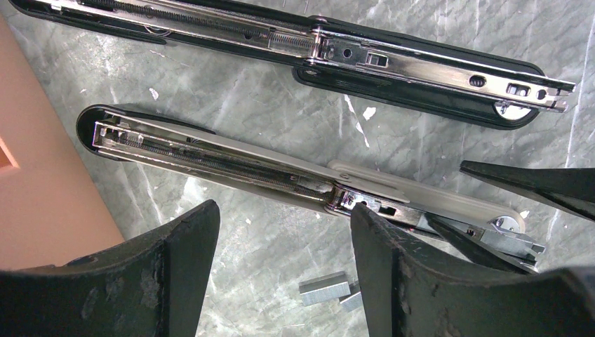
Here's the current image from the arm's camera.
1. What is the depth value of the stapler at column 232, row 158? No need to be exact. Say it as you would aloud.
Seven inches.
2. Find the real distance, not the image one, between pixel column 285, row 199 and pixel column 579, row 31. No need to be exact. Say it as you would aloud.
Eight inches.
3. Which one is more distant from the lens: pixel column 518, row 19 or pixel column 509, row 175?
Pixel column 518, row 19.
4. Give me the direct distance from the stapler at column 232, row 158 to pixel column 518, row 19. No need to be exact. Say it as you would aloud.
Seven inches.
